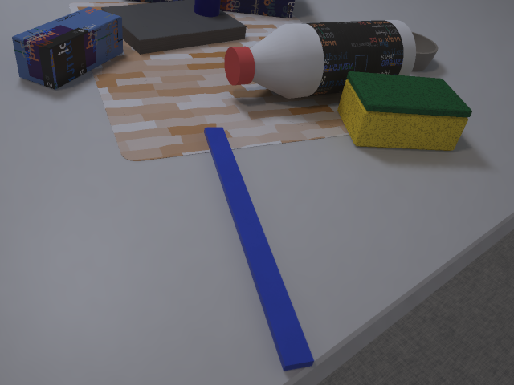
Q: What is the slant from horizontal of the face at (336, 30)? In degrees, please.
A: 16
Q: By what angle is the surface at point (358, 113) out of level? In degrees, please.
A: 90
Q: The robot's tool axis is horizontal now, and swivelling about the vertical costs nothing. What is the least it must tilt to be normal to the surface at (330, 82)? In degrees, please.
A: 12
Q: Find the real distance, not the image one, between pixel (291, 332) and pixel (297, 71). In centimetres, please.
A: 22.6
